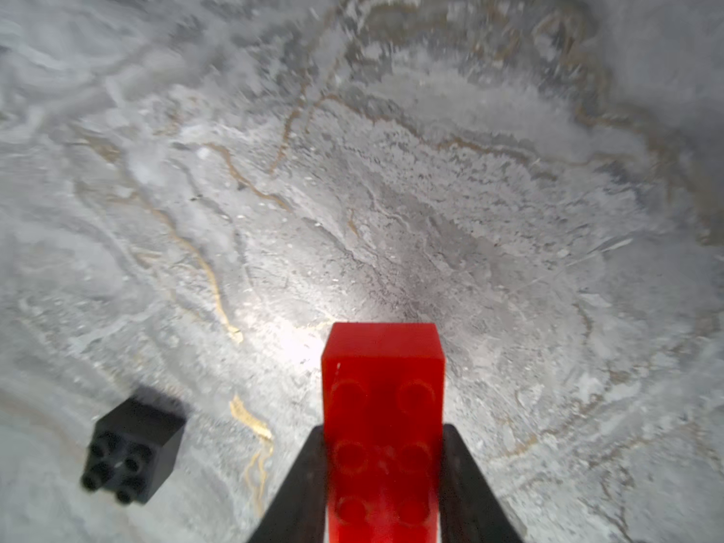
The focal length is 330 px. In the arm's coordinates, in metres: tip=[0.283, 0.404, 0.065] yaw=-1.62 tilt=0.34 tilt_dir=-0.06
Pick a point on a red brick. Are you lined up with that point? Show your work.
Red brick: at (381, 372)
Spot straight below the gripper: (389, 445)
Offset right in the picture ~ -0.002 m
Offset up in the picture ~ 0.027 m
Picture right, in the arm's axes = (cos(yaw), sin(yaw)) = (cos(-1.62), sin(-1.62)) = (-0.049, -0.999)
Picture up, in the arm's axes = (-sin(yaw), cos(yaw)) = (0.999, -0.049)
Move = offset right * picture right + offset up * picture up = -0.002 * (-0.049, -0.999) + 0.027 * (0.999, -0.049) = (0.027, 0.001) m
Target = tip + move = (0.283, 0.404) + (0.027, 0.001) = (0.310, 0.405) m
Length of the move = sqrt(0.027**2 + 0.001**2) = 0.027 m
Lined up (within 0.02 m)? 0.027 >= 0.02, so no
